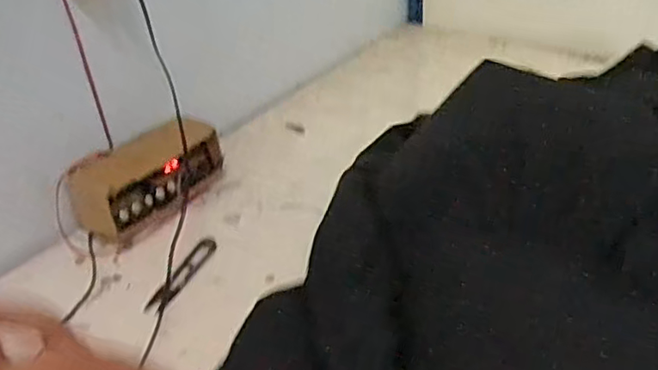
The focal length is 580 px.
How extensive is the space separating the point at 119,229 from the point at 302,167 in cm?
24.1

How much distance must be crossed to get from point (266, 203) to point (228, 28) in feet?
0.885

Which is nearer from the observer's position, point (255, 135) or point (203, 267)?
point (203, 267)

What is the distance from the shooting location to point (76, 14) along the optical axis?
0.675m

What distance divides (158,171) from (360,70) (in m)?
0.436

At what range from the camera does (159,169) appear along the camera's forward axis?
0.745m

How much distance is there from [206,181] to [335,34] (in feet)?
1.386

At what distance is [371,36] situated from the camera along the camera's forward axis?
115.3 centimetres

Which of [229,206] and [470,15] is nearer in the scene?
[229,206]

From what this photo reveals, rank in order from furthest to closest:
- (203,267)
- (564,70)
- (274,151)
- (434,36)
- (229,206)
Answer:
(434,36) → (564,70) → (274,151) → (229,206) → (203,267)

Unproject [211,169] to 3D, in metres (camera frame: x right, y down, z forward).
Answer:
(-0.151, -0.020, 0.787)

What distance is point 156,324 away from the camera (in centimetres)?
59.6

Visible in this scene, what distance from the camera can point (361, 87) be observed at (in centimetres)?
98.2

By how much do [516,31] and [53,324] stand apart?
1.112 metres

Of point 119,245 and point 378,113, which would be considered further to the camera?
point 378,113

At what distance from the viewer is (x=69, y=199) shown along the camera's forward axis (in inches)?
27.78

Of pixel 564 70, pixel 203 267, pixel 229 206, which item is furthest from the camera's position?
pixel 564 70

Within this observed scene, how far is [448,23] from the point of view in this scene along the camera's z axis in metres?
1.209

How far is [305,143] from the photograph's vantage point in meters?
0.859

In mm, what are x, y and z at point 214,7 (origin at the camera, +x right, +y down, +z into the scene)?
(-150, -236, 821)

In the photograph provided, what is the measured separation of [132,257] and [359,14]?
25.51 inches

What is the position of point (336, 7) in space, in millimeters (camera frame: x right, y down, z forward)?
(17, -308, 1047)

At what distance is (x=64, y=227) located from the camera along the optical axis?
70.5 cm
